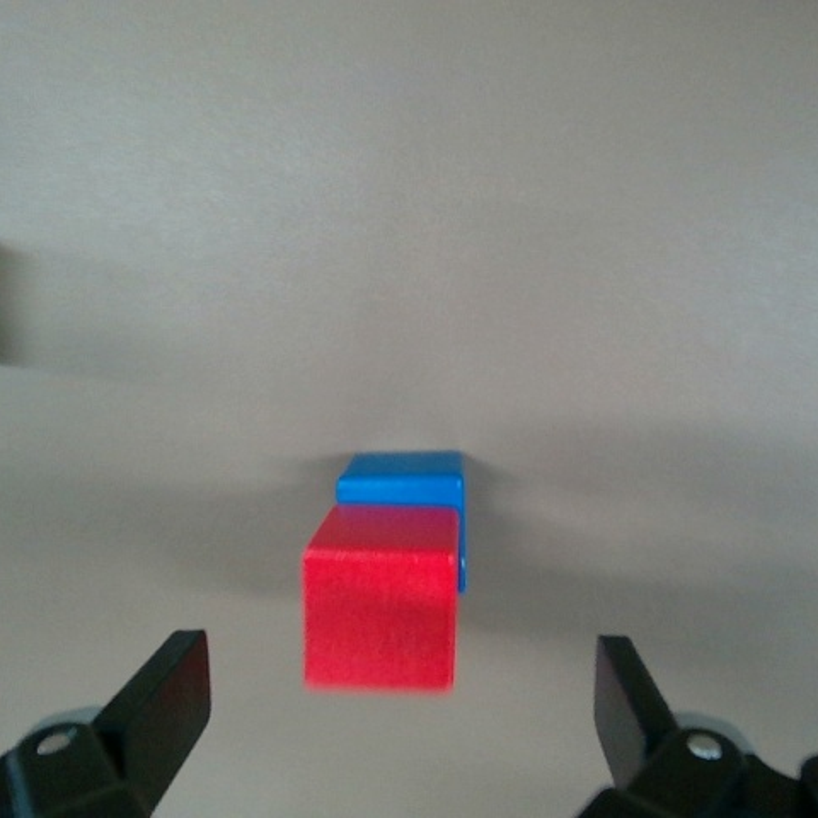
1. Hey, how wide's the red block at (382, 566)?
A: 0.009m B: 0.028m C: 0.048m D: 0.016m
C: 0.048m
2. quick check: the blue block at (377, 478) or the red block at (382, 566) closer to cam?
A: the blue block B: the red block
B: the red block
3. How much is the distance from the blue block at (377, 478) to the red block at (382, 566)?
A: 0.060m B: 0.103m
A: 0.060m
